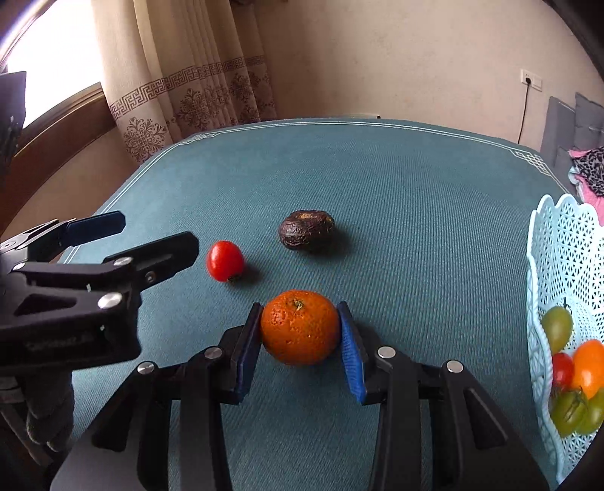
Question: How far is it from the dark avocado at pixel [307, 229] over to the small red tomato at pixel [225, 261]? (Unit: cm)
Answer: ~5.8 cm

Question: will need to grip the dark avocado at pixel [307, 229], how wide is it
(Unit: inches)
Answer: My estimate is 1.5 in.

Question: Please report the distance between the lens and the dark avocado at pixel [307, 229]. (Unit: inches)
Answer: It's roughly 5.8 in from the lens.

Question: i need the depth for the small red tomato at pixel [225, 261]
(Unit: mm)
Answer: 149 mm or so.

